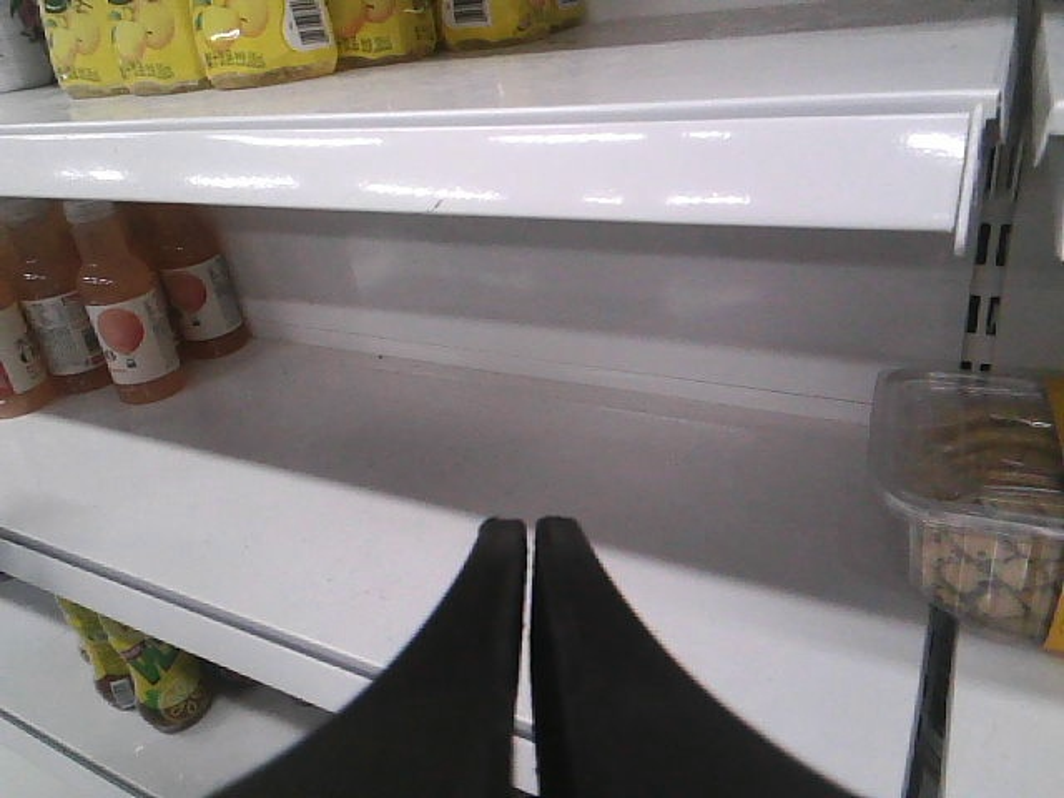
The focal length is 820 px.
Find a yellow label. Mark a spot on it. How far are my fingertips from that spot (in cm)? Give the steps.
Where the fingertips would meet: at (530, 578), depth ≈ 12.0 cm
Yellow label: at (374, 29), depth ≈ 45.6 cm
Forward = object depth - fingertip depth = 45.6 - 12.0 = 33.6 cm
Right of the fingertips ≈ -8.6 cm
Down from the fingertips ≈ -22.1 cm
Total distance = sqrt(forward^2 + right^2 + down^2) = sqrt(33.6^2 + (-8.6)^2 + (-22.1)^2) = 41.1 cm
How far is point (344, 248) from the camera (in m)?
0.80
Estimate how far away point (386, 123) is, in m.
0.29
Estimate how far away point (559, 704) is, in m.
0.07
